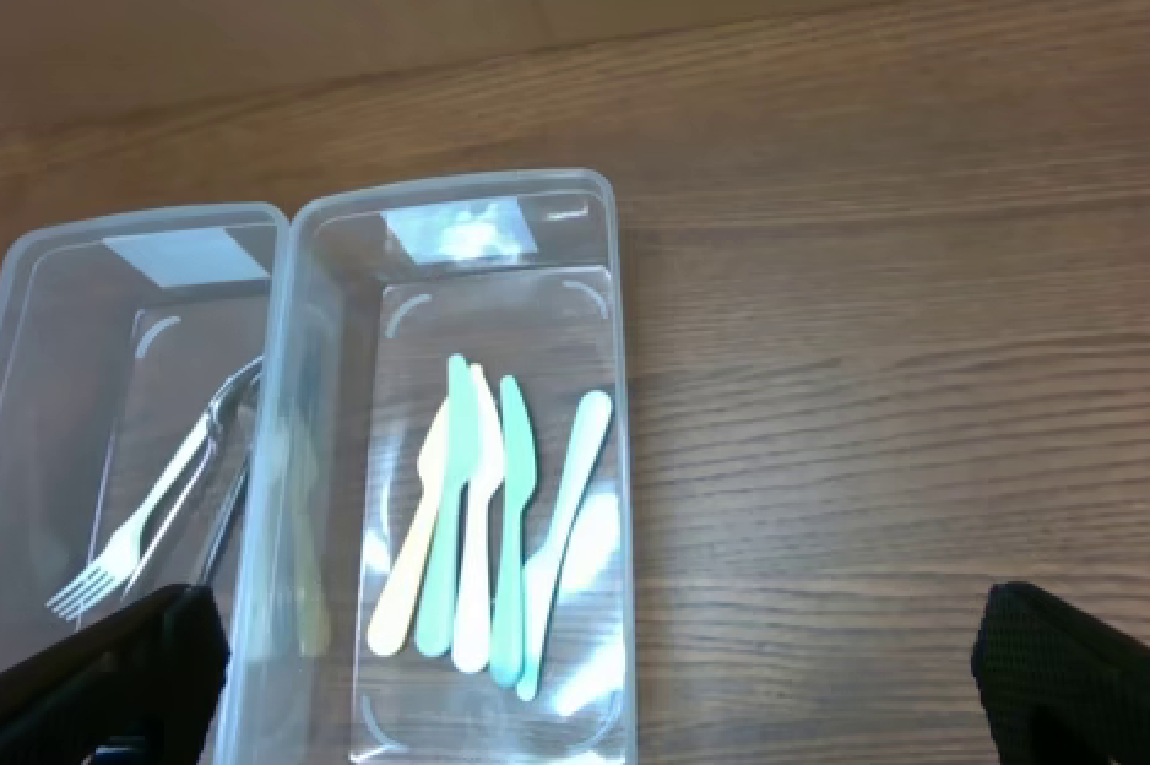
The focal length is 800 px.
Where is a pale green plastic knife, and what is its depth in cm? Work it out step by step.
Position in the image: (440, 587)
Edge pixels: (432, 656), (468, 372)
Size in pixels = √((468 - 432)² + (656 - 372)²) = 286 px
Actual size ≈ 16.5 cm
Depth = focal length · actual size / size in pixels = 800 · 16.5 / 286 = 46.2 cm
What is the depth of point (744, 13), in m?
0.568
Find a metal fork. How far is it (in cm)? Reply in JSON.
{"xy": [118, 560], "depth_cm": 49.9}
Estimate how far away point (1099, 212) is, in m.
0.478
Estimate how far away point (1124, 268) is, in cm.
46.3
